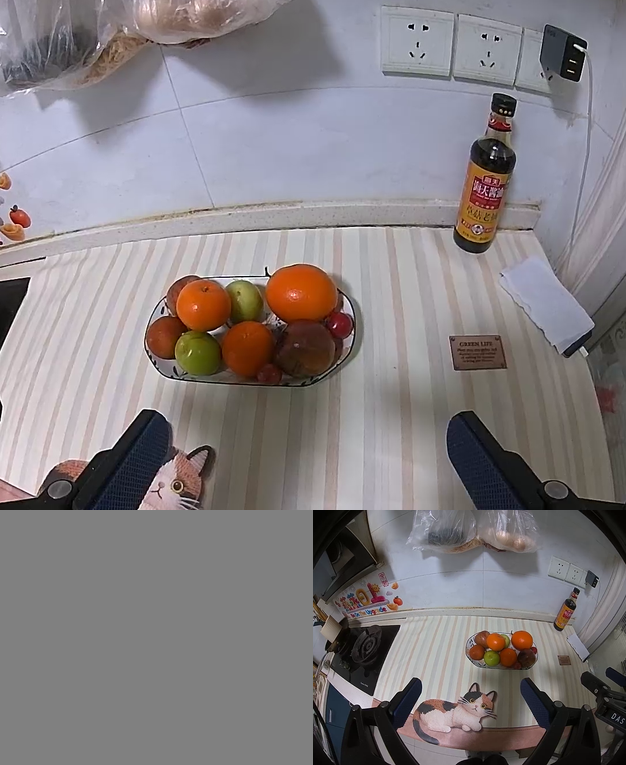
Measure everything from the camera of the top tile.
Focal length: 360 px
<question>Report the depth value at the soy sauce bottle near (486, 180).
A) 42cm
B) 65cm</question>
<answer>A) 42cm</answer>
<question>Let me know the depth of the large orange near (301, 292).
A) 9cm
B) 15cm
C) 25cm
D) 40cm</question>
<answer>D) 40cm</answer>
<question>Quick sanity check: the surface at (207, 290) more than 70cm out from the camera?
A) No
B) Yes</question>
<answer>A) No</answer>
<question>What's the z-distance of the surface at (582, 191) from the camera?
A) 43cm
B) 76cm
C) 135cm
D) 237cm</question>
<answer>A) 43cm</answer>
